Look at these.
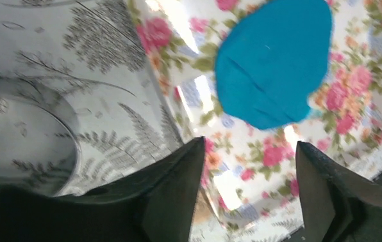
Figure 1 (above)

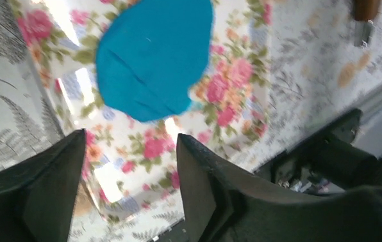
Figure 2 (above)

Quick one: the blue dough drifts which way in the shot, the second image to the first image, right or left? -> Right.
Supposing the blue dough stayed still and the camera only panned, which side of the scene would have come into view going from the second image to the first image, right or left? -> Left.
